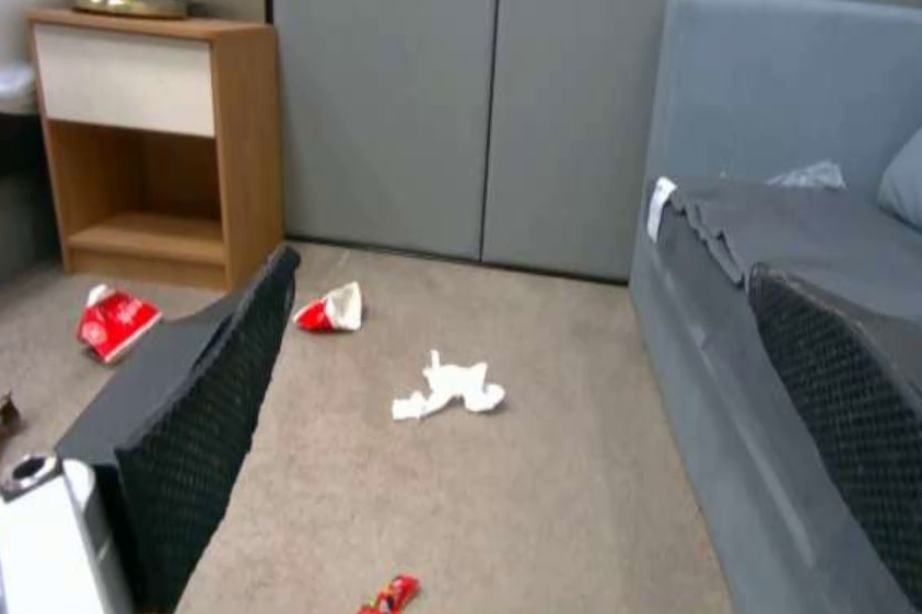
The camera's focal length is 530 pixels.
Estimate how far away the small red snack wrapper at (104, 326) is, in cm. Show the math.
Physical span ~ 13.2 cm
Opposite edges: (86, 345), (133, 297)
Apparent span = sqrt((133 - 86)**2 + (345 - 297)**2) = 67 px
Depth = focal length * physical span / apparent span = 530 * 13.2 / 67 = 104.4 cm
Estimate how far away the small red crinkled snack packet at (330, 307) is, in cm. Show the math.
Physical span ~ 13.0 cm
Opposite edges: (301, 309), (362, 305)
Apparent span = sqrt((362 - 301)**2 + (309 - 305)**2) = 61 px
Depth = focal length * physical span / apparent span = 530 * 13.0 / 61 = 113.0 cm
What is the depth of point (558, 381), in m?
1.070
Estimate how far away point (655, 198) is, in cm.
102.5
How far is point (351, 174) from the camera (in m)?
1.469
